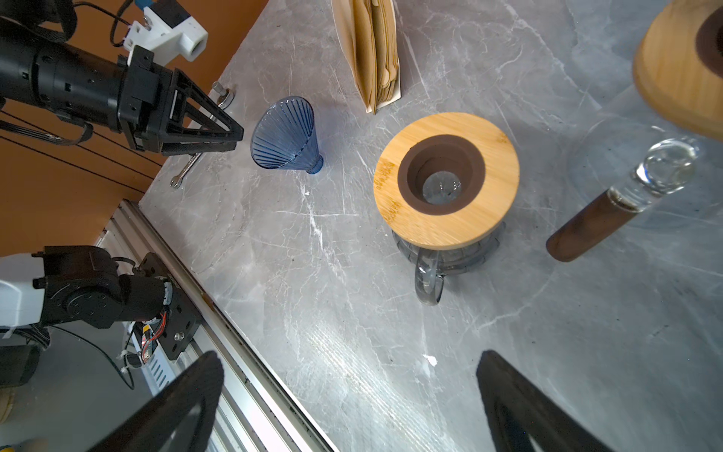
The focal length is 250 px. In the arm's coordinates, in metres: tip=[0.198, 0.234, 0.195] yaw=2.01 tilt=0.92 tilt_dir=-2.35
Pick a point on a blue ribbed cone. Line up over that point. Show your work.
Blue ribbed cone: at (284, 146)
Spot straight below the gripper: (426, 340)
Gap right in the image ≈ -0.154 m
Gap up in the image ≈ 0.223 m
Image right, in the arm's axes = (cos(yaw), sin(yaw)) = (cos(2.01), sin(2.01)) = (-0.425, 0.905)
Image up, in the arm's axes = (-sin(yaw), cos(yaw)) = (-0.905, -0.425)
Move = gap right × image right + gap up × image up = -0.154 × (-0.425, 0.905) + 0.223 × (-0.905, -0.425) = (-0.136, -0.234) m
New position = tip + move = (0.198, 0.234) + (-0.136, -0.234) = (0.062, 0.000) m
Distance to move = √((-0.136)² + (-0.234)²) = 0.271 m
Lined up before the move (within 0.02 m)? 0.271 ≥ 0.02, so no
